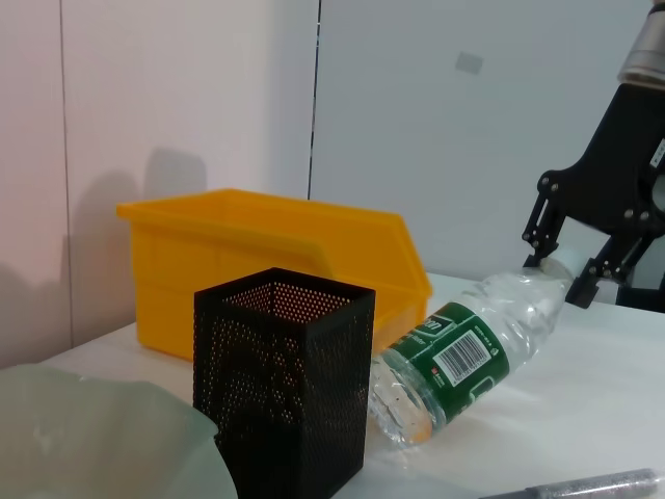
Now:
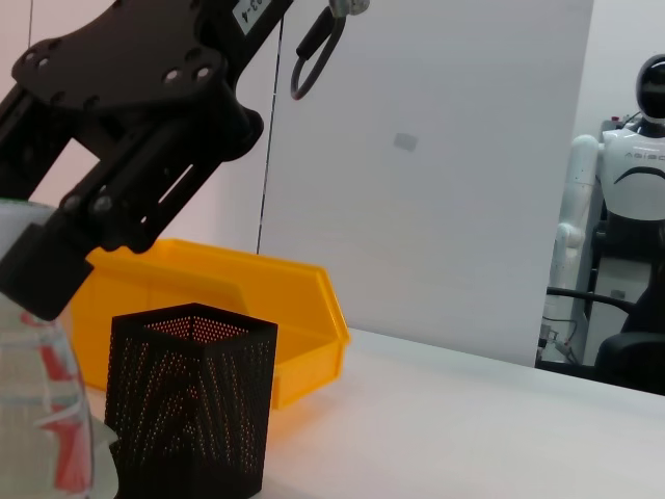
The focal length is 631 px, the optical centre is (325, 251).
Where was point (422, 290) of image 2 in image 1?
[489, 227]
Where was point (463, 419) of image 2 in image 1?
[559, 370]
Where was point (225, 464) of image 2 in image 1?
[331, 448]
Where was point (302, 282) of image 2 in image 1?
[376, 231]
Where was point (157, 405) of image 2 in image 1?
[254, 390]
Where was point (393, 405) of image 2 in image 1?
hidden
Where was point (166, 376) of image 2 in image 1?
[263, 359]
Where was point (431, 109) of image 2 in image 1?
[498, 24]
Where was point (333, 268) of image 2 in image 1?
[390, 208]
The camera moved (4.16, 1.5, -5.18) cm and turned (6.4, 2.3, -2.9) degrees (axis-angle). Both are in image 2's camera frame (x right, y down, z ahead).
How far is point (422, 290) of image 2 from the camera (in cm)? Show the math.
Same point in image 1: (489, 227)
Lens distortion: small
Without the rotation = (489, 227) rotated by (-6.4, -2.3, 2.9) degrees = (462, 305)
Parallax in x = 462 - 422 = 40 px
Pixels from centre = 462 - 325 = 137 px
Depth = (focal length * move right - pixels from centre * move ahead) / parallax = (631 * 4.16 - 137 * (-5.18)) / 40 = (2624.96 - (-709.66)) / 40 = 3334.62 / 40 = 83.4 cm
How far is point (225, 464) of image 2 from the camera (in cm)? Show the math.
Same point in image 1: (331, 448)
Lens distortion: small
Without the rotation = (331, 448) rotated by (-6.4, -2.3, 2.9) degrees = (293, 528)
Parallax in x = 293 - 225 = 68 px
Pixels from centre = 293 - 325 = -32 px
Depth = (focal length * move right - pixels from centre * move ahead) / parallax = (631 * 4.16 - (-32) * (-5.18)) / 68 = (2624.96 - 165.76) / 68 = 2459.2 / 68 = 36.2 cm
